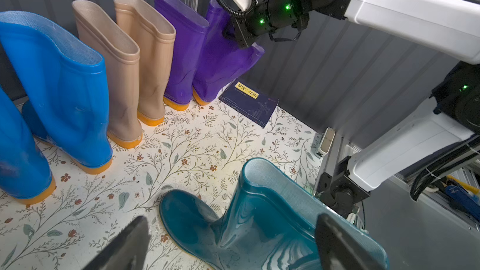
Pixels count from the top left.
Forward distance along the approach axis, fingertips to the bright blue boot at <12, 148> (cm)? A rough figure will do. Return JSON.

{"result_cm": 15}

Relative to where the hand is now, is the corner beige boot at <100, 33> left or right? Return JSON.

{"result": "left"}

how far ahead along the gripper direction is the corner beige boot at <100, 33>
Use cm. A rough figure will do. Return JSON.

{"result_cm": 26}

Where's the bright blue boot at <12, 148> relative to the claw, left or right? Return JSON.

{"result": "left"}

